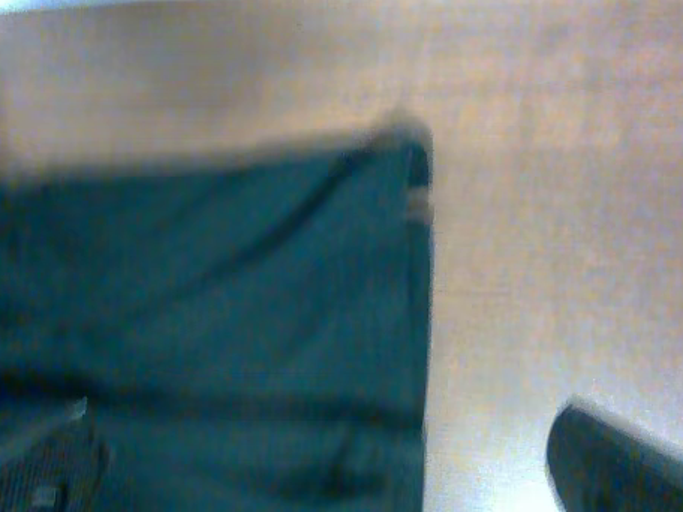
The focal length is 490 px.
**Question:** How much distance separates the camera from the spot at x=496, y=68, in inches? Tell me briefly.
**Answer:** The depth of the spot at x=496, y=68 is 14 in.

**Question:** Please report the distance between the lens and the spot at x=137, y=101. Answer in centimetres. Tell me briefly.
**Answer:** From where the picture was taken, the spot at x=137, y=101 is about 39 cm away.

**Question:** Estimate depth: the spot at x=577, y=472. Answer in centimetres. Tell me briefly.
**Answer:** Seen from the camera, the spot at x=577, y=472 lies at a depth of 9 cm.

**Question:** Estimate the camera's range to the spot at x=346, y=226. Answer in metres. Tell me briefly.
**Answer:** In camera coordinates, the spot at x=346, y=226 has a depth of 0.34 m.

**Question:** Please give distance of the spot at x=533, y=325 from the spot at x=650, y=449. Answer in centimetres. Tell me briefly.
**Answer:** A string stretched from the spot at x=533, y=325 to the spot at x=650, y=449 would measure 25 cm.

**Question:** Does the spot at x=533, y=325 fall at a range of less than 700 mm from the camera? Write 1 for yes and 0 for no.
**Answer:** 1

